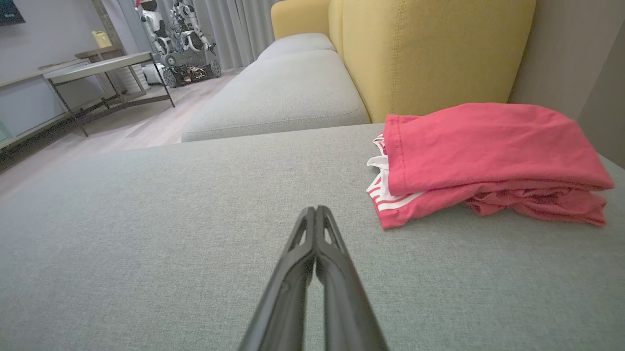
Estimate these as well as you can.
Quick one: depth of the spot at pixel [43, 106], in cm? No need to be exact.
180 cm
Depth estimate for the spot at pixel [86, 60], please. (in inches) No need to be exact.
86 in
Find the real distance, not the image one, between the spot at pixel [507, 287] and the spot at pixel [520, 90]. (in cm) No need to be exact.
56 cm
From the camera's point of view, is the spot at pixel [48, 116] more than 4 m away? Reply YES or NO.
NO
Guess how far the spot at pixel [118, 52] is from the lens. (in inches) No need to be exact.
97 in
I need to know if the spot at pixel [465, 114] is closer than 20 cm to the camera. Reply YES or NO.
NO
